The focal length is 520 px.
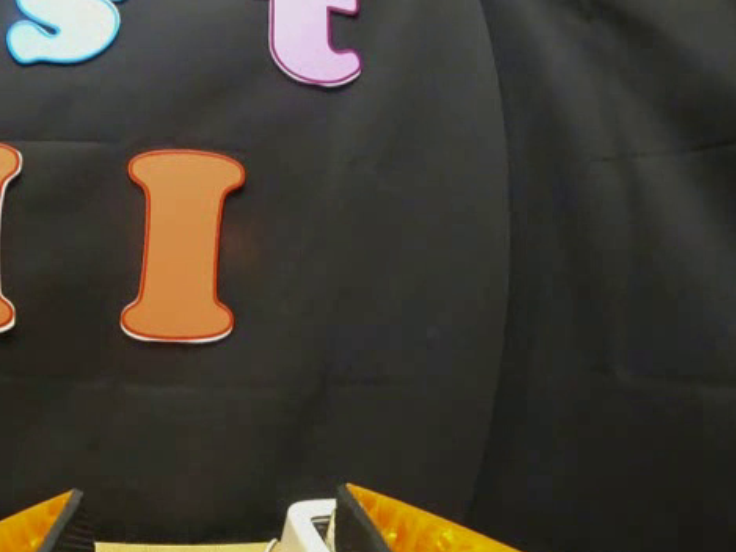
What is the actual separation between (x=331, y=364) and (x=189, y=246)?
0.993ft

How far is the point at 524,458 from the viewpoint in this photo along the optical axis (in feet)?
2.605

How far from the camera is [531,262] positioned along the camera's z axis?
0.863 meters

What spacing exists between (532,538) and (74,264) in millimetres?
893

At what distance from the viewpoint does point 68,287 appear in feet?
2.001

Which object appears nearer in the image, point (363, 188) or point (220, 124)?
point (220, 124)

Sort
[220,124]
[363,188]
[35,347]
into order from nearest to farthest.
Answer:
[35,347], [220,124], [363,188]

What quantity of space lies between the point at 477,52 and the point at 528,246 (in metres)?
0.438

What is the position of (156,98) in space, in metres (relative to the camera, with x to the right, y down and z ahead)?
(-0.296, -0.303, 0.651)

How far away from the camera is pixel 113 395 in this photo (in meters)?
0.642

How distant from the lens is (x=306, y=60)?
0.750 m

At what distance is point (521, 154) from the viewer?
893 mm

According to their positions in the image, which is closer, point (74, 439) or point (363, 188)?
point (74, 439)

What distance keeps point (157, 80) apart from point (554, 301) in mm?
741

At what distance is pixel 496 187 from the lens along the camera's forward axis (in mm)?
906

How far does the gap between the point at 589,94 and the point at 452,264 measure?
1.374 feet

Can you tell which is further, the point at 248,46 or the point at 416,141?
the point at 416,141

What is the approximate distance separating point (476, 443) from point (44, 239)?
0.845 m

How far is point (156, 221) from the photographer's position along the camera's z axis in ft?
2.159

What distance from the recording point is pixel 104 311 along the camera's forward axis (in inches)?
24.96

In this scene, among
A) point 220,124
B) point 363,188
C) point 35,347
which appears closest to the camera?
point 35,347

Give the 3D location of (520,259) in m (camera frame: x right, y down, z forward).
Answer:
(0.280, -0.032, 0.884)

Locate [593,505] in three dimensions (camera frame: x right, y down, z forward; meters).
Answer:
(0.384, 0.383, 0.650)
